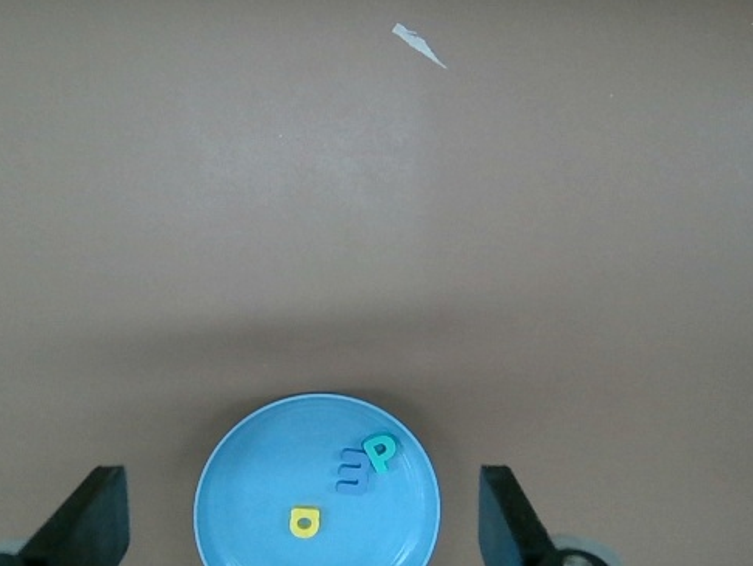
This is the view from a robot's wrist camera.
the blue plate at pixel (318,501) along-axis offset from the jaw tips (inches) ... 12.6
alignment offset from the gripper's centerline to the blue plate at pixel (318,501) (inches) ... left: 0.4; down: 6.9
